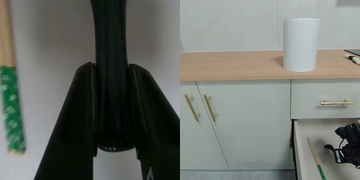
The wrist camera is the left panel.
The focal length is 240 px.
**Question:** Along the viewing direction, how far away is the chopsticks at (x=3, y=56), in centimetres?
**Answer:** Estimated at 20cm.

**Question:** what depth is point (x=61, y=20) at
I need it in centimetres.
**Answer:** Depth: 19cm.

**Question:** Where along the depth axis is point (x=56, y=33), counting from the camera, in centimetres?
**Answer:** 19cm from the camera.

**Question:** What is the distance between the camera and point (x=8, y=78), in centimetres?
**Answer:** Looks like 20cm.

